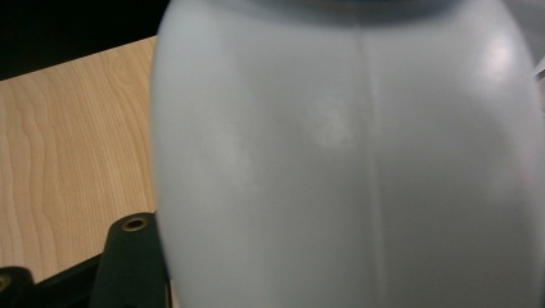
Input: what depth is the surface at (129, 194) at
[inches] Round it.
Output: 10in.
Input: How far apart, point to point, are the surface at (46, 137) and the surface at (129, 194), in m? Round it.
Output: 0.14m.
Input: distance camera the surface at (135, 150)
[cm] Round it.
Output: 29cm.
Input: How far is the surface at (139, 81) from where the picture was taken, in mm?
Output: 371mm.
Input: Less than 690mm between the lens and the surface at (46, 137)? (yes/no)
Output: Yes.
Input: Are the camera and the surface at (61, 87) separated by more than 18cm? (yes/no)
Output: Yes.
